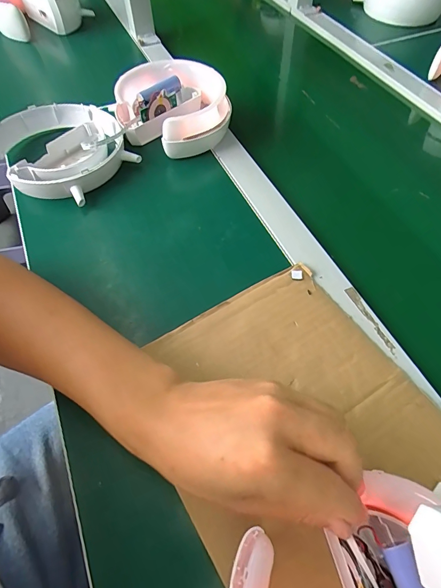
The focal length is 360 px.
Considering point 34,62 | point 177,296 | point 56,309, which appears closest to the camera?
point 56,309

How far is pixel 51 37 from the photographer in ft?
2.201

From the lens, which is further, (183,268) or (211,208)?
(211,208)

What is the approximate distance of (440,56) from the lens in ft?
1.770

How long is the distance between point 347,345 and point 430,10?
2.613 feet

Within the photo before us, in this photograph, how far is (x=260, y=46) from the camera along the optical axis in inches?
48.15

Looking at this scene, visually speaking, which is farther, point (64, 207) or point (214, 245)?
point (64, 207)

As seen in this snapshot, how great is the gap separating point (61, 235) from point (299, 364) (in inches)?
11.81

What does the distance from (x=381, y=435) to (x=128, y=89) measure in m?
0.486

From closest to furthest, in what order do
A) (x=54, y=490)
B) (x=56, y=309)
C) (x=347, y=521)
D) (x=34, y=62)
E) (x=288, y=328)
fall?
(x=347, y=521)
(x=56, y=309)
(x=288, y=328)
(x=54, y=490)
(x=34, y=62)

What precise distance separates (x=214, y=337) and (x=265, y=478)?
15.6 cm

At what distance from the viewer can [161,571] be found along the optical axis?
1.119 feet

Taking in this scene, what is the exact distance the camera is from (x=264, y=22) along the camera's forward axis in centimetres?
115.6

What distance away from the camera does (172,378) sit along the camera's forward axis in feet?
0.801

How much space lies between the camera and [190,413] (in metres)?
0.216

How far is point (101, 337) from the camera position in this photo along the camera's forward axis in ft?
0.864

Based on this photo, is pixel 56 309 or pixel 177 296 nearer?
pixel 56 309

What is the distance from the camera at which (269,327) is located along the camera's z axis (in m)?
0.325

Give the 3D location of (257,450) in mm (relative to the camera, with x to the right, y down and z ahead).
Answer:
(19, 78, 180)

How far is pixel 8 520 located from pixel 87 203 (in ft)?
1.109

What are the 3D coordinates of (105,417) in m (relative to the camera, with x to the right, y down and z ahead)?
(-0.073, 0.078, 0.232)

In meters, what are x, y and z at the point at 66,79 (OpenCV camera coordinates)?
(-0.321, -0.449, 0.747)

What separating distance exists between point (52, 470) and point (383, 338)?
375mm
